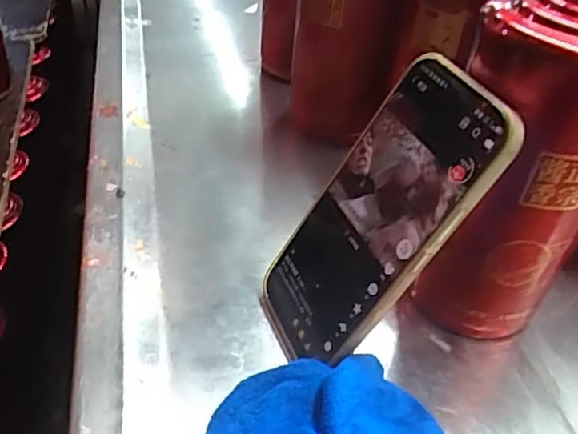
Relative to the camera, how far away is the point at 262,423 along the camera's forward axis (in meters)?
0.259

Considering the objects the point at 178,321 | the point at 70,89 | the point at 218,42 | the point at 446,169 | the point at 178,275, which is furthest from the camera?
the point at 218,42

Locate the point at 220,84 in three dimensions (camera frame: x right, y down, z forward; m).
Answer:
(-0.172, -0.333, 1.504)

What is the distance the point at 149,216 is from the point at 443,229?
0.214 metres

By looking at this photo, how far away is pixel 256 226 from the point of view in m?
0.400

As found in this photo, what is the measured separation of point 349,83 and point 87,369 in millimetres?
284

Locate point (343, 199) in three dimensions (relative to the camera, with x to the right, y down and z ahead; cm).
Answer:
(2.8, -0.9, 31.2)

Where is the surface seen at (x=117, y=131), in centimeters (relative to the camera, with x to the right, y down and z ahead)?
(-13.7, -6.8, 47.7)

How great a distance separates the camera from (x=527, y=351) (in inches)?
13.03

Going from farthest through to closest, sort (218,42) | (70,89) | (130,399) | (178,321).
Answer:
(218,42) > (70,89) > (178,321) > (130,399)

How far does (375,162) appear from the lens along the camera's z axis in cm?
29.6

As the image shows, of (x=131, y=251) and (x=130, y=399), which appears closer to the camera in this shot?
(x=130, y=399)

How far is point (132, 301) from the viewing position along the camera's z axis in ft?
1.111

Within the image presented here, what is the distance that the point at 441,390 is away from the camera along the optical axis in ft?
1.021

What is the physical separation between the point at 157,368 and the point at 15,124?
1.936 feet

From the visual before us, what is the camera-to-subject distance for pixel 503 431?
0.294m

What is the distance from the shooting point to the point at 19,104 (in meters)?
0.831

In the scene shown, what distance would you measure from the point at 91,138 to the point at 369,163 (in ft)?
0.844

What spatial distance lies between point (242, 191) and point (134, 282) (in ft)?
0.357

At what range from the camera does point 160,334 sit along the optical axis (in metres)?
0.320

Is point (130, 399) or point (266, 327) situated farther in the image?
point (266, 327)

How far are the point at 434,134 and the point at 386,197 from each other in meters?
0.038

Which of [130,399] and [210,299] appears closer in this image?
[130,399]
